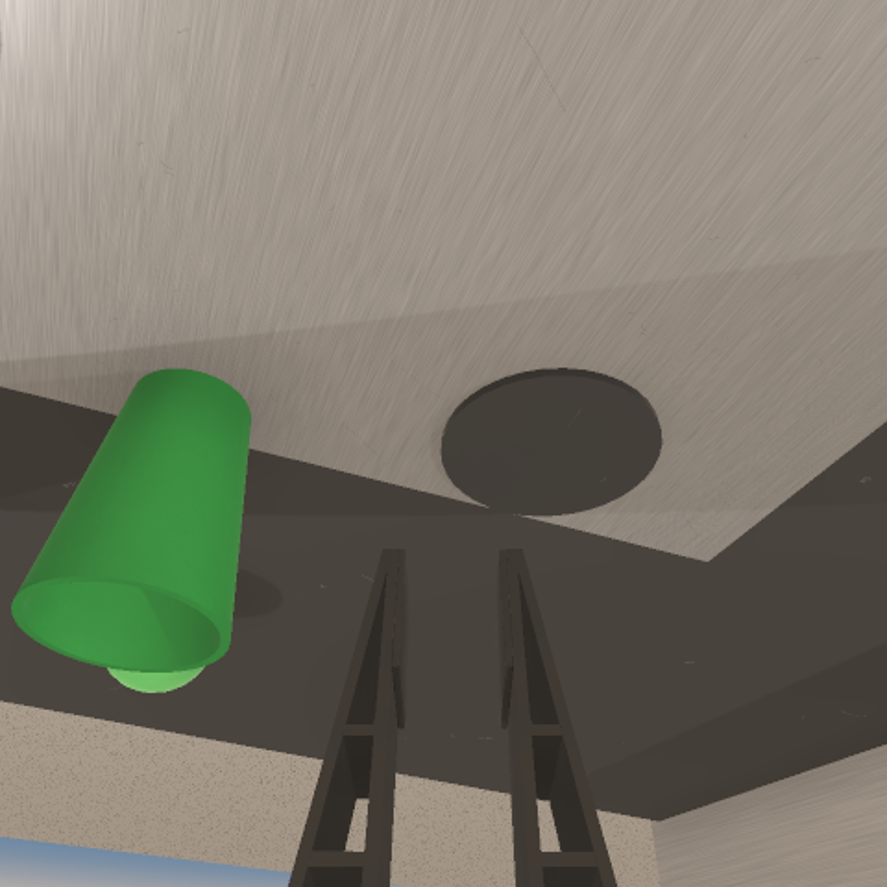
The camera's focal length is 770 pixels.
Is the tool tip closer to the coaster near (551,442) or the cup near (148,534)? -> the cup
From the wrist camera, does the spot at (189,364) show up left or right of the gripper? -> left
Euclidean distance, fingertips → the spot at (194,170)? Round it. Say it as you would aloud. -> six inches
